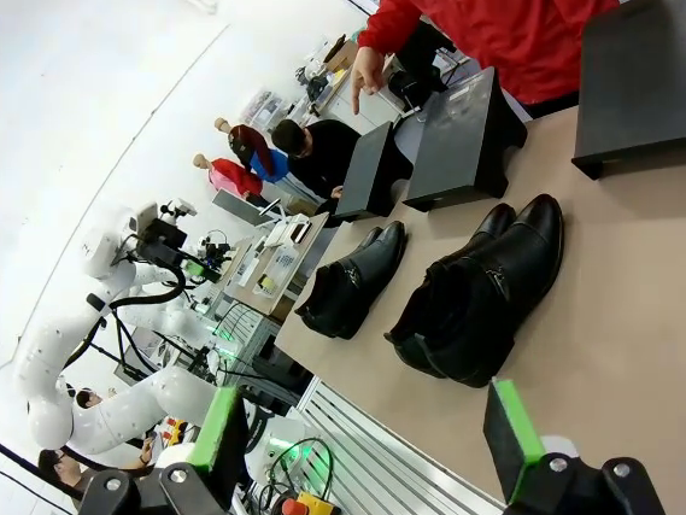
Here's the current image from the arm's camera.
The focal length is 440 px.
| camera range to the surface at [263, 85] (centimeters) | 478.0 |
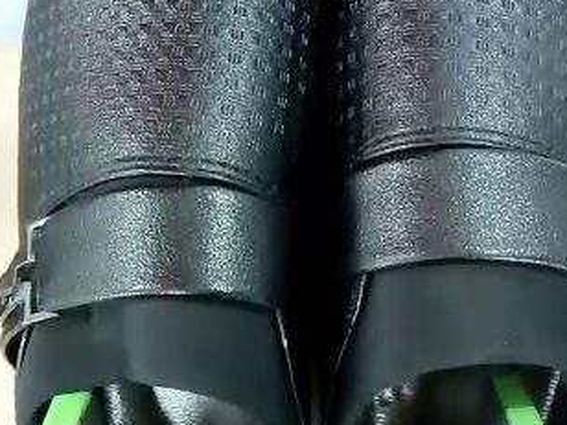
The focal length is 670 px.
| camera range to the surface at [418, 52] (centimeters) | 12.4 |
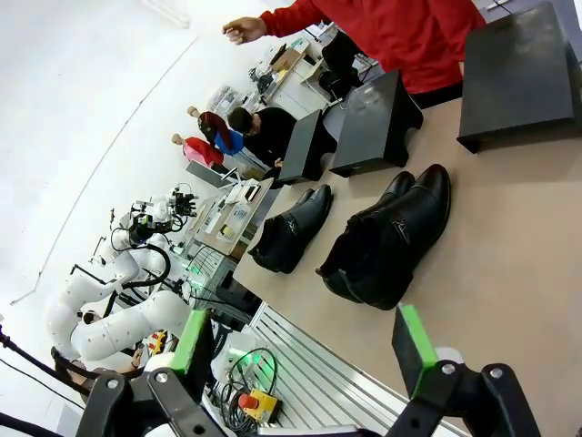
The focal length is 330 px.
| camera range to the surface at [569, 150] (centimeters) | 33.2 |
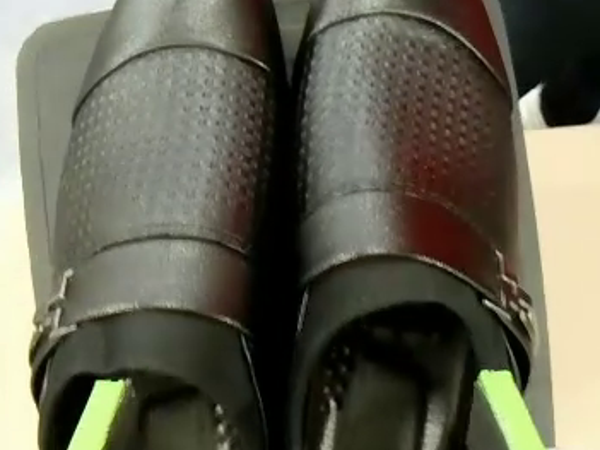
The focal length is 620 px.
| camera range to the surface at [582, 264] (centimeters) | 33.6 |
